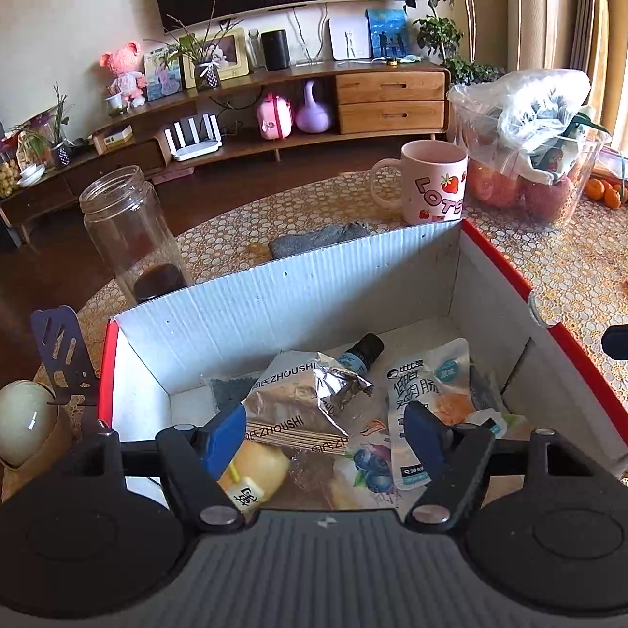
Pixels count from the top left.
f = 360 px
[request] Can I get the width of the foil packet at <295, 404>? No need to be exact. Say it as you would aloud.
[reply] Six centimetres
[request] please estimate depth for the pink mug at <432, 166>
No need to be exact. Say it as you would aloud.
[reply] Thirty-five centimetres
